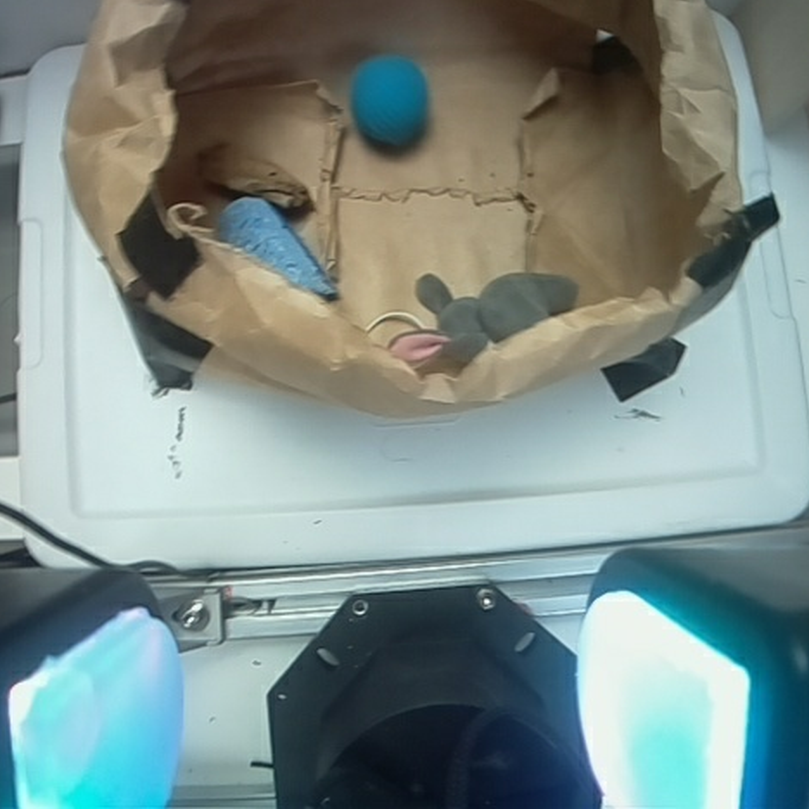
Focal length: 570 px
Q: I'm curious how wide the round blue dimpled ball is. Roughly is fine.
A: 0.04m
Q: What distance is the round blue dimpled ball from the camera at? Roughly is fine.
A: 0.28m
